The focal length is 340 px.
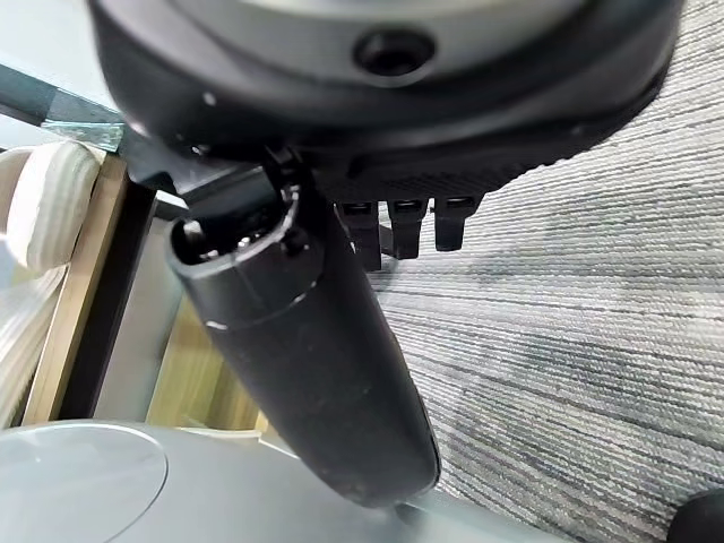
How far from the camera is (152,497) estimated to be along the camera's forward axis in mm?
86

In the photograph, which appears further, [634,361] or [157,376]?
[157,376]

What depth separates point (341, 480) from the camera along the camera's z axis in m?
0.079

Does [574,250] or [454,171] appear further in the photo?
[574,250]

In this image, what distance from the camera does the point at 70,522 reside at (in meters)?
0.076

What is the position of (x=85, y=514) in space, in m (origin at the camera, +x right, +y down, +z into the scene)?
(-0.064, 0.054, 0.079)

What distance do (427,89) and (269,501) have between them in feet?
0.351

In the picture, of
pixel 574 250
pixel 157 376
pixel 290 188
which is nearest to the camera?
pixel 290 188

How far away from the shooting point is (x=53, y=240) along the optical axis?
21.2 cm

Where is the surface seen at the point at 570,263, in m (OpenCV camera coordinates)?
(0.124, -0.013, 0.199)

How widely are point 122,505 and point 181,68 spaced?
0.096 meters

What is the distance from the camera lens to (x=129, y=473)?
94 millimetres

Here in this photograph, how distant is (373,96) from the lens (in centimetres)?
4.5

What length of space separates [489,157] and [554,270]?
179 millimetres

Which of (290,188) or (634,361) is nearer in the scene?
(290,188)

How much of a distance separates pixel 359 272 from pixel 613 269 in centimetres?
17.6

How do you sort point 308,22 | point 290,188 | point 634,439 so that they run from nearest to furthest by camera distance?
point 308,22 → point 290,188 → point 634,439

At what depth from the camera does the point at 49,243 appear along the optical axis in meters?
0.211

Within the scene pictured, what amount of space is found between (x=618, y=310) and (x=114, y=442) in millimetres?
220

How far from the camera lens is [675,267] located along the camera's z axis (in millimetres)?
158

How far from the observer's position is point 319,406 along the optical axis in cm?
6.6

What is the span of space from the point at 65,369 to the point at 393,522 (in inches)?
10.90

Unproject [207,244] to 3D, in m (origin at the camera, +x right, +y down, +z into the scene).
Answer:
(-0.029, -0.007, 0.064)
